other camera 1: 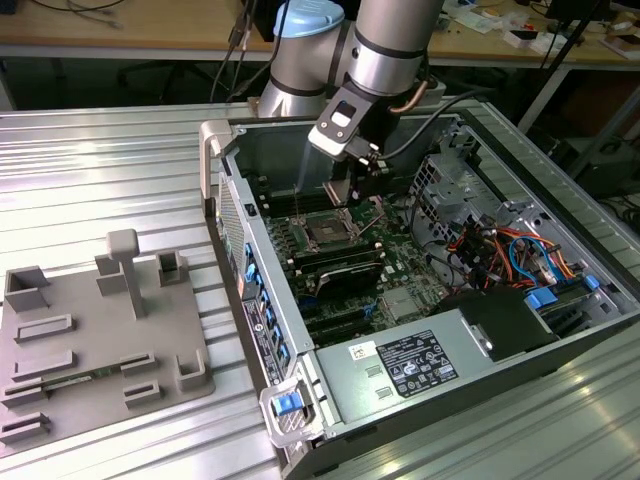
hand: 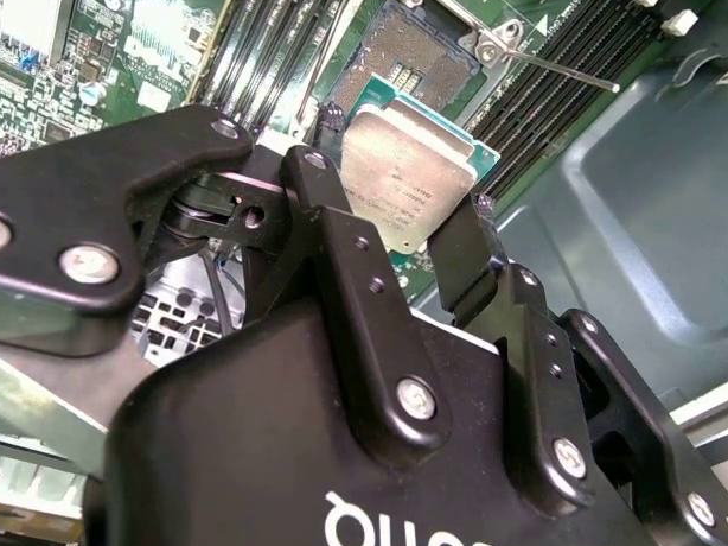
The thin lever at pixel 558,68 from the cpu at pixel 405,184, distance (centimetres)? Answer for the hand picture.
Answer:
Approximately 7.7 centimeters.
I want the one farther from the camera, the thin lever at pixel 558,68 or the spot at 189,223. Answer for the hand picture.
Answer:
The thin lever at pixel 558,68.
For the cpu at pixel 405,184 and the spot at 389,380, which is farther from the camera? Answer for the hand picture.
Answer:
The cpu at pixel 405,184.
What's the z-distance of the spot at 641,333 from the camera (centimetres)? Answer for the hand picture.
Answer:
Approximately 16.4 centimeters.
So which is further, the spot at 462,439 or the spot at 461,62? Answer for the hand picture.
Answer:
The spot at 461,62.
